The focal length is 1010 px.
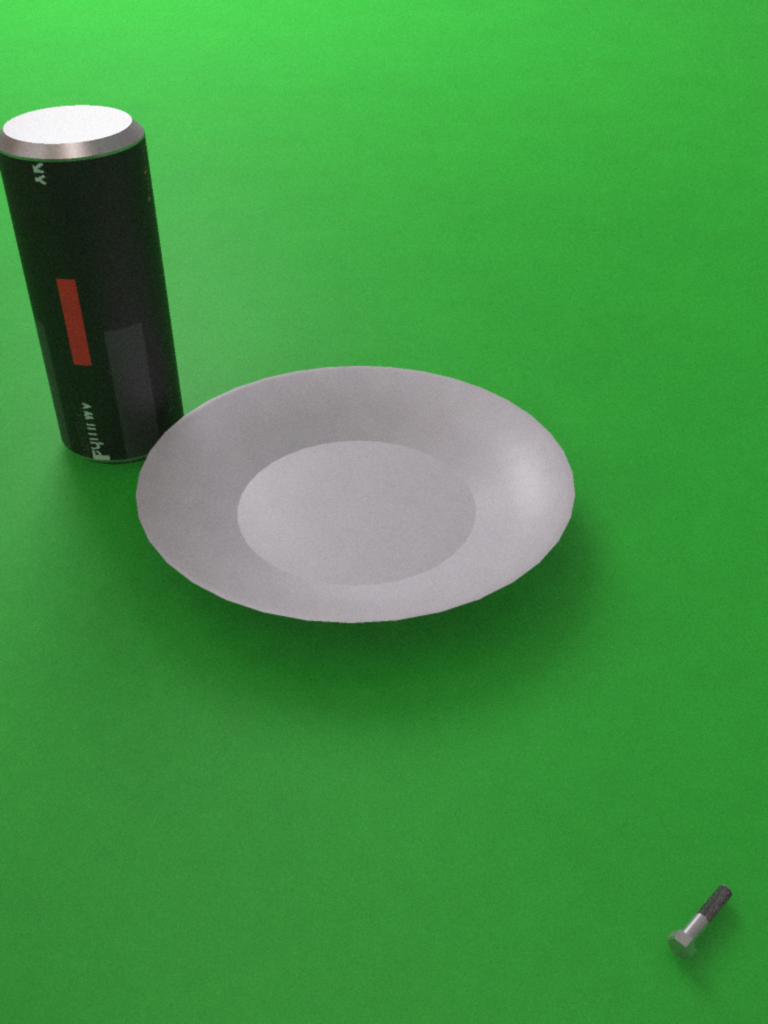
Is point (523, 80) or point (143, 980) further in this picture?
point (523, 80)

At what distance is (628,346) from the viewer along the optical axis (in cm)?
51.3

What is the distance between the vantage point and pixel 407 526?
0.39 meters

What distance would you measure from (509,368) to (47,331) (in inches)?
8.56

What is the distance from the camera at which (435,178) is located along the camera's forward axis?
0.71 meters

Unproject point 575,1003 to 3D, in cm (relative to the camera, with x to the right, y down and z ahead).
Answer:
(4.7, 12.0, 24.7)

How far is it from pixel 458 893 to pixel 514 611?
0.370 feet

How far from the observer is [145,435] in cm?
42.1

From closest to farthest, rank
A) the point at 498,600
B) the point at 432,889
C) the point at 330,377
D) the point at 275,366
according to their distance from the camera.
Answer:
the point at 432,889, the point at 498,600, the point at 330,377, the point at 275,366

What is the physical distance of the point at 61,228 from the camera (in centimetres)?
36.2

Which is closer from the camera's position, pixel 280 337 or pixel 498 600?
pixel 498 600

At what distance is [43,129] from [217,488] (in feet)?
0.47

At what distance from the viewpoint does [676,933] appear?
255mm

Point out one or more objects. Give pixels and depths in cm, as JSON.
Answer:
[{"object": "can", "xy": [94, 276], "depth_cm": 37.4}]

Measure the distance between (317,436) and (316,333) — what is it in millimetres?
106

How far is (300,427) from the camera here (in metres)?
0.44

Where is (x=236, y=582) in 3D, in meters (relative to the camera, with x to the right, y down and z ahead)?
(-0.050, 0.024, 0.346)

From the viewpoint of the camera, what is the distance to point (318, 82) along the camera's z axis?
2.965 feet
